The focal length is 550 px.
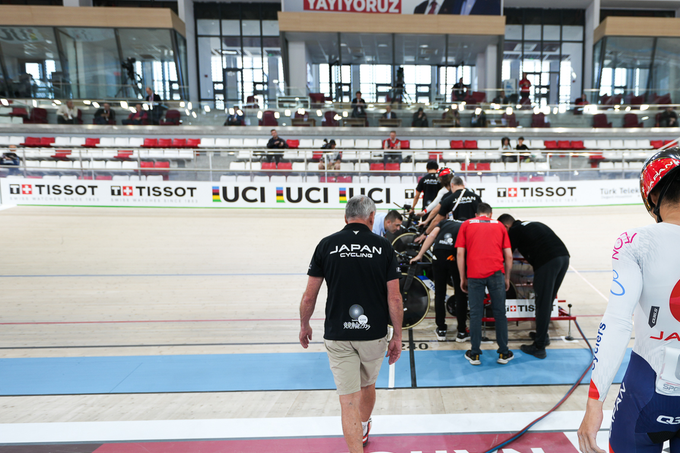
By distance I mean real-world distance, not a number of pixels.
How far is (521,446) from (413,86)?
67.9 ft

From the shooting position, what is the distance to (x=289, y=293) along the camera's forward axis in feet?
24.3

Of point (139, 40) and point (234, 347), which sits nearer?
point (234, 347)

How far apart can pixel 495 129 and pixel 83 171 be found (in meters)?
13.1

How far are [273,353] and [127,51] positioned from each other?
21.6 metres

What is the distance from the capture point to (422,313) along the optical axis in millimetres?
5543

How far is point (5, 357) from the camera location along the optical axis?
5524mm

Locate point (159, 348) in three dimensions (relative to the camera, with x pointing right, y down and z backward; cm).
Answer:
(-173, 122, -564)

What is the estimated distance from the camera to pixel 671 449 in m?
1.57

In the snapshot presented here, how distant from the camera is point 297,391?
4311 mm

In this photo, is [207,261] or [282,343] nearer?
[282,343]

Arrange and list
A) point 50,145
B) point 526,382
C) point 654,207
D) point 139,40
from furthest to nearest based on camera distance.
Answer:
point 139,40 → point 50,145 → point 526,382 → point 654,207

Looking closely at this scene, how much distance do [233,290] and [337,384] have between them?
4936mm

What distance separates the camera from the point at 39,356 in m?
5.51

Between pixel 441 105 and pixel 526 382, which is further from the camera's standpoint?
pixel 441 105

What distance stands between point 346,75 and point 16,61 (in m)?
12.9

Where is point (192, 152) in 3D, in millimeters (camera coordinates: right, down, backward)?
(-3866, -1940, -15913)

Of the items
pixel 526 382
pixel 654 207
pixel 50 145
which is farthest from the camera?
pixel 50 145

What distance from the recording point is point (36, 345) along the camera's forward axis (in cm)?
585

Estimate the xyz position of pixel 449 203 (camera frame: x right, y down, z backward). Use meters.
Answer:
(1.13, -0.23, -5.52)

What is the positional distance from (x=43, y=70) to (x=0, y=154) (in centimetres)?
943

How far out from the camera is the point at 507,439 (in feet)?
10.6

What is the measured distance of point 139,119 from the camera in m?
21.3
